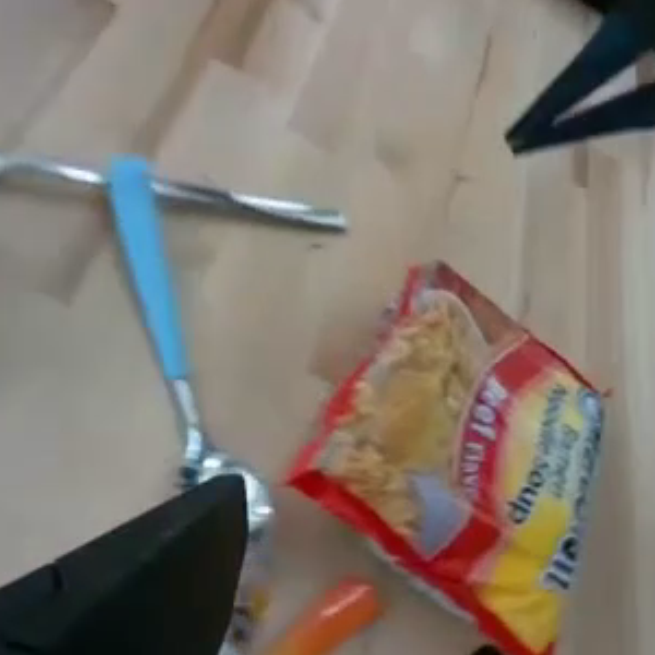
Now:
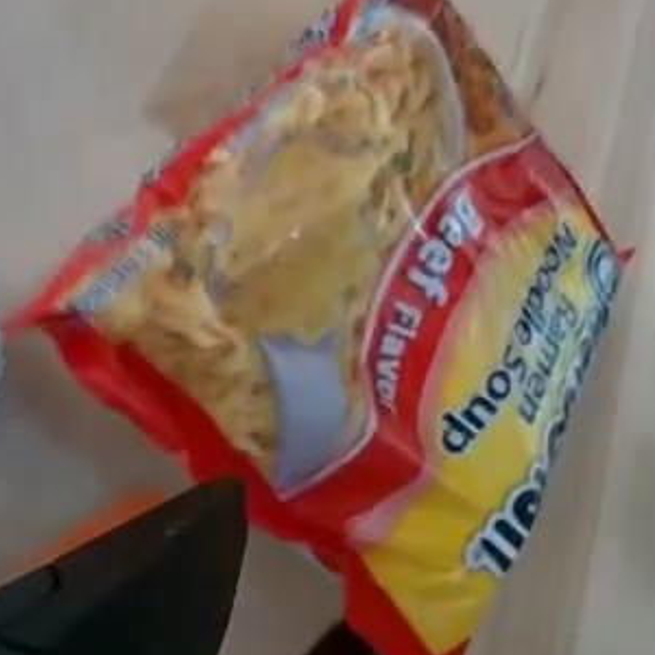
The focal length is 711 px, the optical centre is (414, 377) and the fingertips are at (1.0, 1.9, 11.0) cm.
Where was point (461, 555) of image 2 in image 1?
[537, 583]
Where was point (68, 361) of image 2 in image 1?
[312, 497]
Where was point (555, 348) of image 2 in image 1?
[567, 455]
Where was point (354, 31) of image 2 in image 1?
[414, 305]
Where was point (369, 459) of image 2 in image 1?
[470, 531]
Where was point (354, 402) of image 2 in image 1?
[456, 500]
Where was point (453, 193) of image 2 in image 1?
[486, 378]
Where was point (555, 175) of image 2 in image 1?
[545, 355]
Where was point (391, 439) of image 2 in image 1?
[481, 518]
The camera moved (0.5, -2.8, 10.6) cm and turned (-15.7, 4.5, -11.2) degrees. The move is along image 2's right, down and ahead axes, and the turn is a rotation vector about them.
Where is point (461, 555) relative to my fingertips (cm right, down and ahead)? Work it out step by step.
Same point in image 1: (537, 583)
Lens distortion: small
With the camera's turn undone = (537, 583) rotated by (15.7, -4.5, 11.2) degrees = (455, 396)
Disparity in y = 396 - 555 = -159 px
Pixels from centre = 396 - 377 = 19 px
Depth = (focal length × move down - pixels from centre × move ahead) / disparity = (711 × (-2.8) - 19 × 10.6) / (-159) = (-1990.8 - 201.4) / (-159) = -2192.2 / (-159) = 13.8 cm
Right of the camera = (x - centre x) × depth / focal length = (461 - 414) × 13.8 / 711 = 0.9 cm
Down from the camera = (y - centre y) × depth / focal length = (555 - 377) × 13.8 / 711 = 3.5 cm
From the fingertips = (right, down, depth) - fingertips = (0.9, 3.5, 13.8) - (1.0, 1.9, 11.0) = (-0.1, 1.6, 2.8) cm
Between the fingers? no
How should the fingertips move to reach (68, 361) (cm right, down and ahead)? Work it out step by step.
Same point in image 1: (312, 497)
Lens distortion: small
With the camera's turn undone = (312, 497) rotated by (15.7, -4.5, 11.2) degrees = (252, 274)
Disparity in x = 252 - 68 = 184 px
Pixels from centre = 252 - 414 = -162 px
Depth = (focal length × move right - pixels from centre × move ahead) / disparity = (711 × 0.5 - (-162) × 10.6) / 184 = (355.5 - (-1717.2)) / 184 = 2072.7 / 184 = 11.3 cm
Right of the camera = (x - centre x) × depth / focal length = (68 - 414) × 11.3 / 711 = -5.5 cm
Down from the camera = (y - centre y) × depth / focal length = (361 - 377) × 11.3 / 711 = -0.3 cm
From the fingertips = (right, down, depth) - fingertips = (-5.5, -0.3, 11.3) - (1.0, 1.9, 11.0) = (-6.5, -2.2, 0.3) cm
Between the fingers? no
